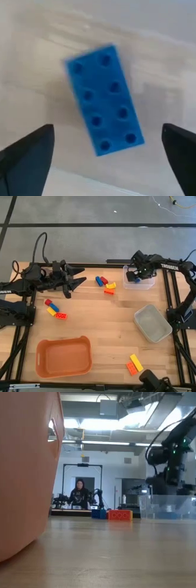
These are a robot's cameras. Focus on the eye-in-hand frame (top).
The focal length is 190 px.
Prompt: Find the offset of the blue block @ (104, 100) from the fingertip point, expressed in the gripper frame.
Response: Left 0.2 cm, up 1.5 cm, forward 1.1 cm

